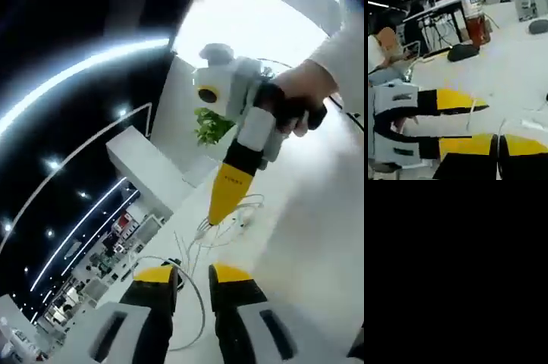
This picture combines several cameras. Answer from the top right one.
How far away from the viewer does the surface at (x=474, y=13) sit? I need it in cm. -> 54.1 centimeters
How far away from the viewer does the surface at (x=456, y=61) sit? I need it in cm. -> 51.0 centimeters
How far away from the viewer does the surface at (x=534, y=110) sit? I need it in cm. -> 21.8 centimeters
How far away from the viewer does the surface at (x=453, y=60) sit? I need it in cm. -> 51.7 centimeters
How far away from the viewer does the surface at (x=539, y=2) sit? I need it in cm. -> 328.8 centimeters
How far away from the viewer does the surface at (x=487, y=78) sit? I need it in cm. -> 35.2 centimeters
